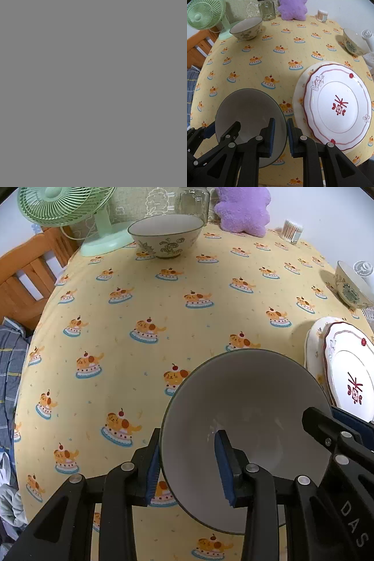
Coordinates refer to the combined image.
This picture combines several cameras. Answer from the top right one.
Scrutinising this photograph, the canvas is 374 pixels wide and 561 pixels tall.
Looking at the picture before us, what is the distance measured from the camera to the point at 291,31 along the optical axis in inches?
11.10

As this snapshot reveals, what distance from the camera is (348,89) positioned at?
16.5 centimetres

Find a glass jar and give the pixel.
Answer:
[267, 10]

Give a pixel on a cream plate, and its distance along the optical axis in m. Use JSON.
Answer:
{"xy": [299, 100], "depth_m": 0.151}

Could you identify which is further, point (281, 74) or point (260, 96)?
point (281, 74)

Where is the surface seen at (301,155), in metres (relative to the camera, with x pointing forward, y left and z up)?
(0.063, -0.019, -0.055)

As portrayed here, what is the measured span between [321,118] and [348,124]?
0.073m

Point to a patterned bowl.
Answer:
(246, 29)

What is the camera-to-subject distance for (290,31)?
28.3 centimetres

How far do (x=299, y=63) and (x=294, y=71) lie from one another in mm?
31

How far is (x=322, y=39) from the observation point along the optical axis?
0.857ft

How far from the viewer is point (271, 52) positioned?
24.7cm

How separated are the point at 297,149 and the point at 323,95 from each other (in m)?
0.134

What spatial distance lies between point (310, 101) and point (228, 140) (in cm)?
13.4

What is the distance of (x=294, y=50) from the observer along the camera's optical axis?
9.61 inches

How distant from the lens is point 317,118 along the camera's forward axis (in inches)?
5.62

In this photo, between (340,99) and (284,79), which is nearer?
(340,99)

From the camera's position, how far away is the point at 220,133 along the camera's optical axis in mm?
115

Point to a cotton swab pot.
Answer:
[322, 14]

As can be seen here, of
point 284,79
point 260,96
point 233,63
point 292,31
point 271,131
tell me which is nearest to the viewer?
point 271,131

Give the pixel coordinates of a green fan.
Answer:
[203,15]

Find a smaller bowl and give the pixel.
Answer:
(353, 41)

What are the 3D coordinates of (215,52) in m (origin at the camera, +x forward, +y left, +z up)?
(0.285, 0.287, 0.186)
